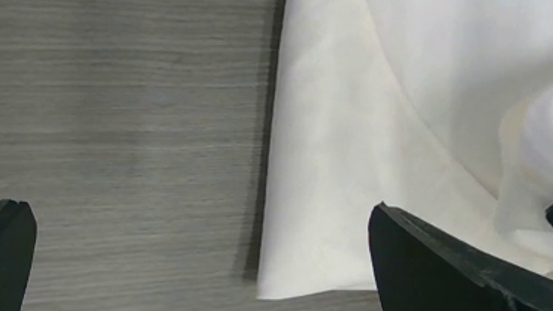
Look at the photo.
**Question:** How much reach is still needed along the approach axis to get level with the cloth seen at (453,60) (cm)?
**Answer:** 21.4

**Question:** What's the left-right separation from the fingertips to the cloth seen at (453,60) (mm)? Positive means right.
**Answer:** 168

